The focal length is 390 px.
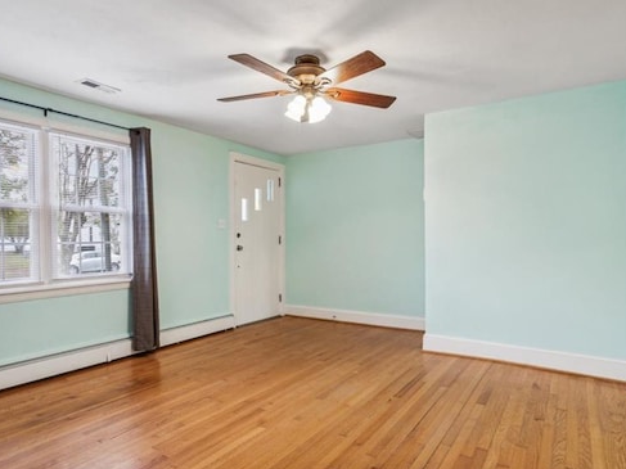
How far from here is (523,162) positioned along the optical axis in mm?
3625

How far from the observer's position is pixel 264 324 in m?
5.46

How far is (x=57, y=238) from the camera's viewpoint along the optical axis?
3.53 meters

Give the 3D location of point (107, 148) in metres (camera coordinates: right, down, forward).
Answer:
(-2.06, -0.86, 3.96)

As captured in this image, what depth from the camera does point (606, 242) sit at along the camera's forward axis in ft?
10.7

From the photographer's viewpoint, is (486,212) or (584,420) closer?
(584,420)

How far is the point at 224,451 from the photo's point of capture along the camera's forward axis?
86.2 inches

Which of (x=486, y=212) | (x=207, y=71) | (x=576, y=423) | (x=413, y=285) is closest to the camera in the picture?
(x=576, y=423)

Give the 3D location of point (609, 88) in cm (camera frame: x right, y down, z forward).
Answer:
(246, -121, 325)

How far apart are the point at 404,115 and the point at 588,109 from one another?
1595 millimetres

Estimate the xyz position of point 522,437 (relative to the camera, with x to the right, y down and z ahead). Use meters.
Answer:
(1.26, 1.22, 2.31)

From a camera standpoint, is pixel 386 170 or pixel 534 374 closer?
pixel 534 374

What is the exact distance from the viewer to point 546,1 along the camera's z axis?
84.0 inches

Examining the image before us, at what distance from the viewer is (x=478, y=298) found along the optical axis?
3821 millimetres

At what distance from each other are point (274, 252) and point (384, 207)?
1.82 metres

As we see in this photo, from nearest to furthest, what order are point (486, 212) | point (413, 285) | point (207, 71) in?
point (207, 71), point (486, 212), point (413, 285)

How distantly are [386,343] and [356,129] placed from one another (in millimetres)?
2501

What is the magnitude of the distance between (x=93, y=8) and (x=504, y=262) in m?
3.70

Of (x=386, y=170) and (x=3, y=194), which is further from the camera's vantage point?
(x=386, y=170)

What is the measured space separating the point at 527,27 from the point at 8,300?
4225mm

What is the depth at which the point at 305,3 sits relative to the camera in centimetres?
213

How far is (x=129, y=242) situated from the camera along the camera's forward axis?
13.4ft

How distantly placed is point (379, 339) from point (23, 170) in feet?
12.7
